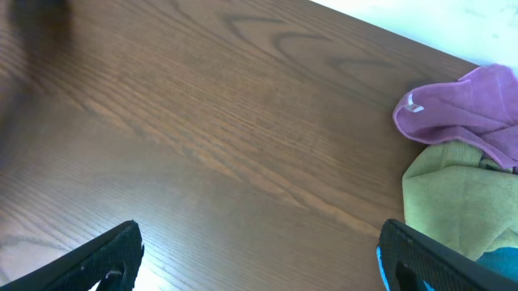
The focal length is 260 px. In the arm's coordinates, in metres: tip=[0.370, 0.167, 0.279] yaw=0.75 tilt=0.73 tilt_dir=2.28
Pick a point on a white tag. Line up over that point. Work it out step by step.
White tag: at (413, 107)
Going straight down, the gripper lands at: (249, 230)
Error right in the image ≈ 0.252 m
Error up in the image ≈ 0.183 m
Image right, in the arm's axes = (cos(yaw), sin(yaw)) = (cos(0.75), sin(0.75)) = (0.732, 0.682)
Image up, in the arm's axes = (-sin(yaw), cos(yaw)) = (-0.682, 0.732)
Move = error right · image right + error up · image up = 0.252 · (0.732, 0.682) + 0.183 · (-0.682, 0.732) = (0.060, 0.306) m
Goal = tip + move = (0.370, 0.167) + (0.060, 0.306) = (0.430, 0.473) m
Distance to move = √(0.060² + 0.306²) = 0.312 m
Lined up before the move (within 0.02 m)? 0.312 ≥ 0.02, so no
